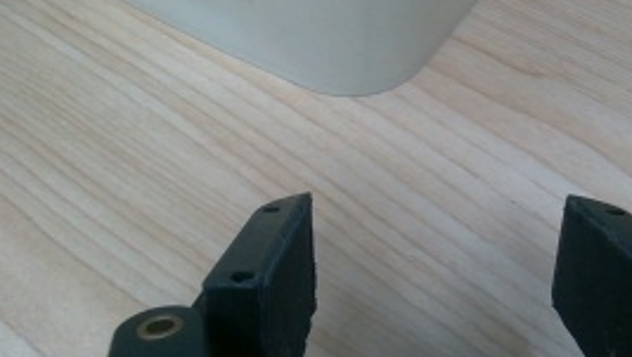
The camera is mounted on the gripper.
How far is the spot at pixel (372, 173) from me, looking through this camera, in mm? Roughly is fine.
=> 135
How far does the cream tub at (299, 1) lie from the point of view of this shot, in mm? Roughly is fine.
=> 125
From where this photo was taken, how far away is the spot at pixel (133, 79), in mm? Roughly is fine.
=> 159
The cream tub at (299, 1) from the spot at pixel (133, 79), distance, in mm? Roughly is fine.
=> 61
